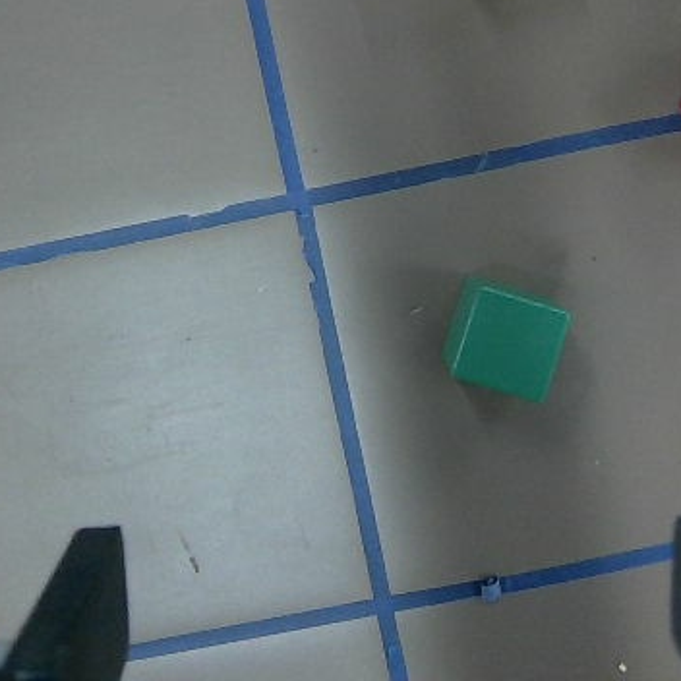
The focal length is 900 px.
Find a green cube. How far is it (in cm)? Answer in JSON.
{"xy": [503, 341], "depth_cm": 45.2}
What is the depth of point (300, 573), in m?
0.517
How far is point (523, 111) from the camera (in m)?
0.495
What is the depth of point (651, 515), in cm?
50.9
